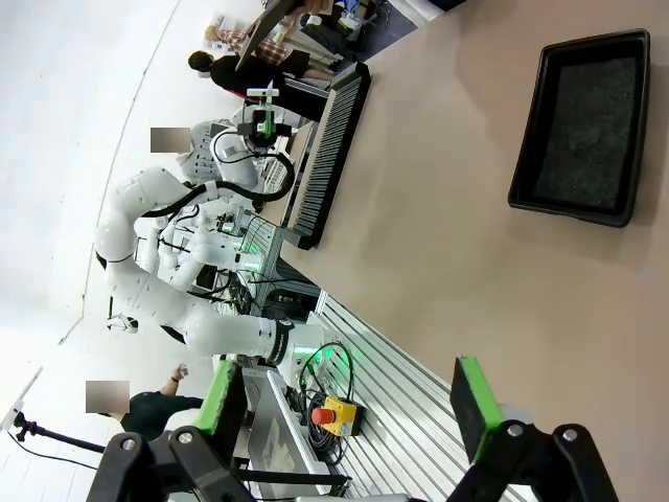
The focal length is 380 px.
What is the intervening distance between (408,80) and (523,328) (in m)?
0.548

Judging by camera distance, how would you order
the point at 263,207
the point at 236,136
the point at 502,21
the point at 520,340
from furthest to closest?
the point at 263,207
the point at 236,136
the point at 502,21
the point at 520,340

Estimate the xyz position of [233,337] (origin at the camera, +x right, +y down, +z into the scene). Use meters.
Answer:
(-0.270, 0.205, 0.954)

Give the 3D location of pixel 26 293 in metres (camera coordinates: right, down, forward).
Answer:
(-4.689, 0.511, 4.308)

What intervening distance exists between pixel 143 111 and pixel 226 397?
17.898 feet

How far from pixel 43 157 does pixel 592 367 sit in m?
5.896

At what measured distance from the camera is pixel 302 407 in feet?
3.460

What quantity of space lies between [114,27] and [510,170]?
566.6 centimetres

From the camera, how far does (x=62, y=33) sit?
3531 millimetres

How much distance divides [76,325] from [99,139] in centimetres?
262.2

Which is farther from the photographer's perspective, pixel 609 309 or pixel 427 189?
pixel 427 189

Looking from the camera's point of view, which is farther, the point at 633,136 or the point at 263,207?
the point at 263,207

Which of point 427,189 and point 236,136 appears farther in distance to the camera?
point 236,136

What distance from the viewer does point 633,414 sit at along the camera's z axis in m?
0.199

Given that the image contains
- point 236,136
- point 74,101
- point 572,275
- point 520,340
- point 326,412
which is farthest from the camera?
point 74,101

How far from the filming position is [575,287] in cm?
28.5

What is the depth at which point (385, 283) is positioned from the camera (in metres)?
0.584

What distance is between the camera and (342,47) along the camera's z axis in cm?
382.2

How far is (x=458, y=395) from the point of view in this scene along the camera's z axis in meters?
0.124

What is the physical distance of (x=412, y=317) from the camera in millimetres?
498

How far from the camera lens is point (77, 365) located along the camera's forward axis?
354.7 cm

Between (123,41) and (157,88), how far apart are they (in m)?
0.903

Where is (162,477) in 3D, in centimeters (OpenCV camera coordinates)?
(-5.3, 6.7, 9.3)
